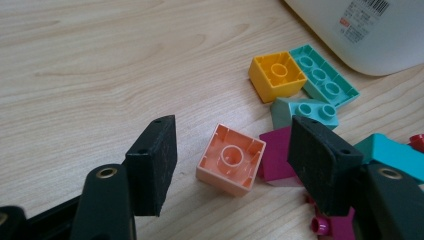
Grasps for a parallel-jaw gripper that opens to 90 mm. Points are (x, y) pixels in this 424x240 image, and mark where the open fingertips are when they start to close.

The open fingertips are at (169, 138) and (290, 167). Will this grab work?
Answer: No

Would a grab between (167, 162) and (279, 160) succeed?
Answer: No

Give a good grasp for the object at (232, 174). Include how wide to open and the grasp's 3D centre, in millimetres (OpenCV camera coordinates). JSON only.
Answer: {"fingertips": [[221, 232], [224, 113]], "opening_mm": 77, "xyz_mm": [7, 28, 138]}

